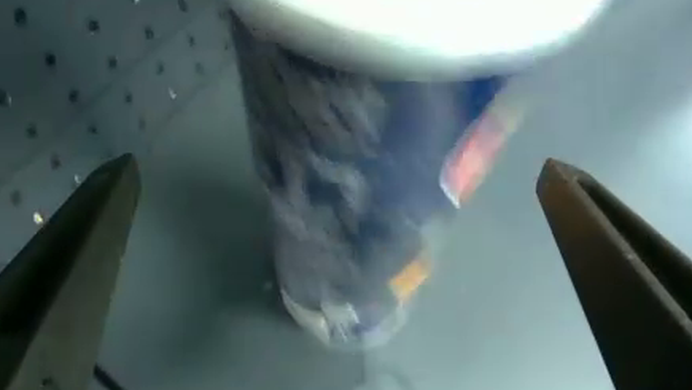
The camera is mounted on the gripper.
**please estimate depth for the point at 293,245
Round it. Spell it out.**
Fifteen centimetres.

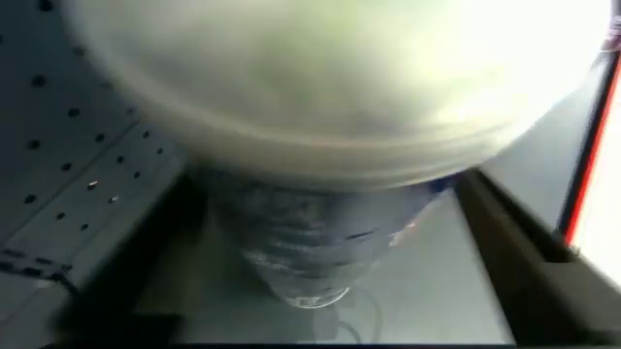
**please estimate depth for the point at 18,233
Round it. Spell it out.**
Nineteen centimetres.

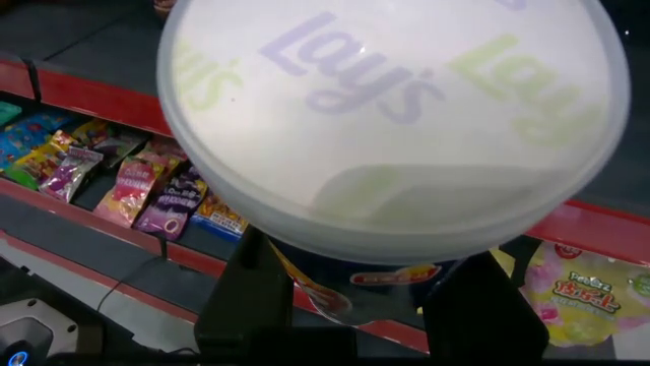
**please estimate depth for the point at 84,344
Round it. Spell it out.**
Thirty-four centimetres.

